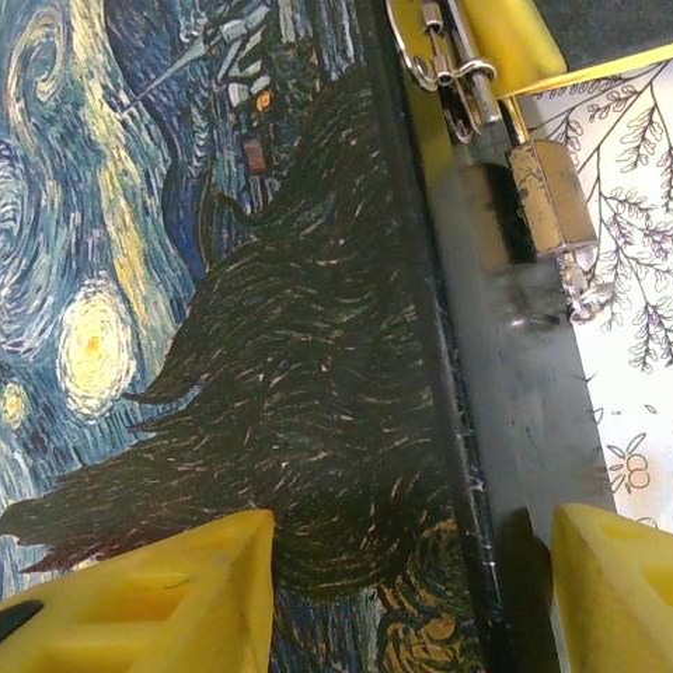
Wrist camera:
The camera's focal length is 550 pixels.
> Estimate how much forward motion is left before the fingertips come level with the box at (164, 281).
[a] 60 mm
[b] 97 mm
[c] 36 mm
[d] 22 mm
[c]
> What lateral correction lines the TCP up with the box at (164, 281)?
[a] left 52 mm
[b] right 52 mm
[a]
> vertical offset of the box at (164, 281) from the tool axis in the end effector's frame?
[a] up 33 mm
[b] down 33 mm
[a]
